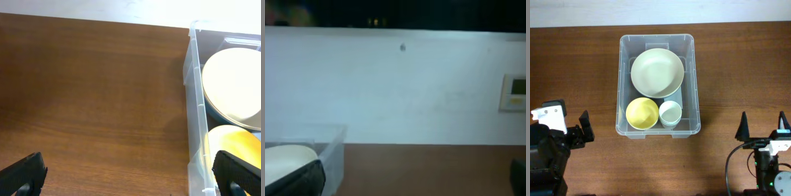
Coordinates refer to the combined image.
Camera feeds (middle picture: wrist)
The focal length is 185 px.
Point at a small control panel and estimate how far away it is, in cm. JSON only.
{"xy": [522, 93], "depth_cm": 60.1}
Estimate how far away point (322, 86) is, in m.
0.603
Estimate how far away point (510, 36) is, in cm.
56.3
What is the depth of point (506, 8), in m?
0.545
